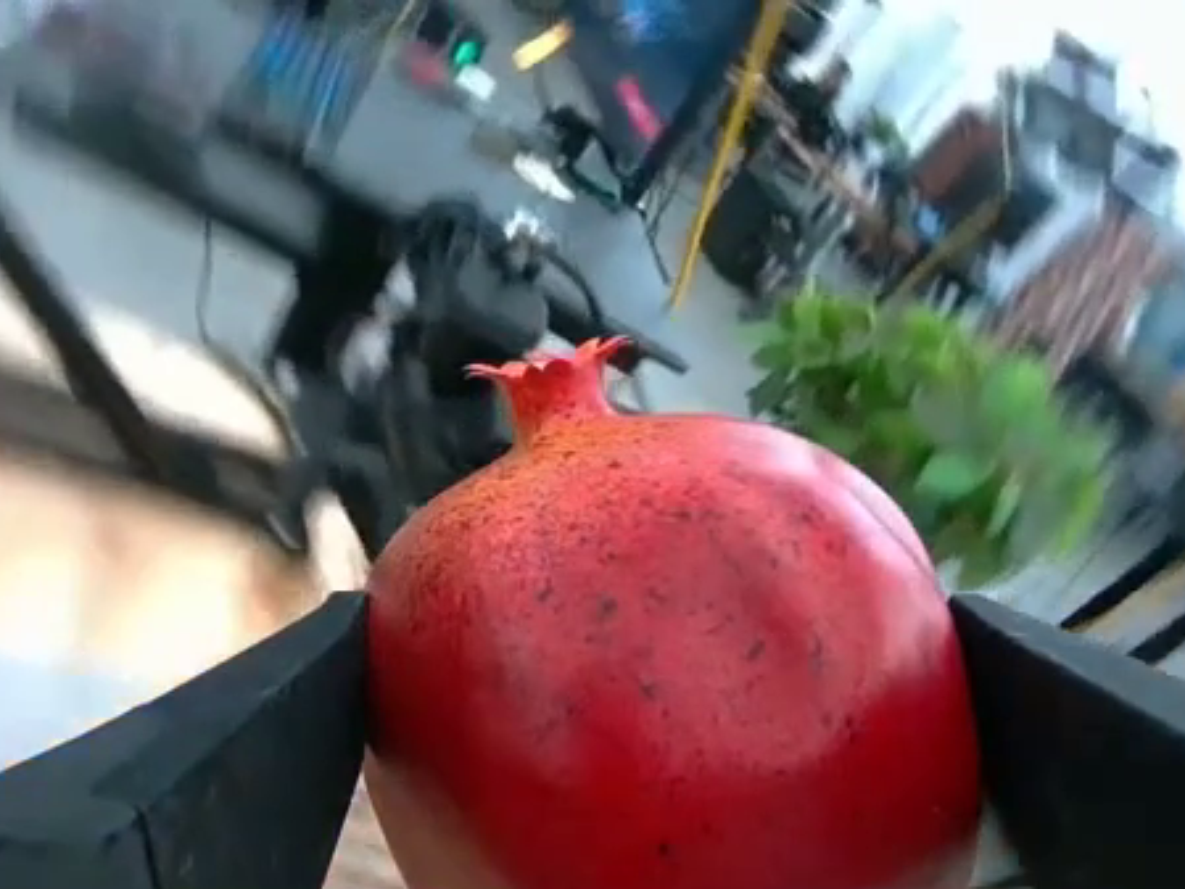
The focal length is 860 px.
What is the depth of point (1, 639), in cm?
48.2
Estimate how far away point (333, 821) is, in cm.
9.0
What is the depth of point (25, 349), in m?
0.63
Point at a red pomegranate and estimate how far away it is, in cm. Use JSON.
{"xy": [676, 755], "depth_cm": 7.9}
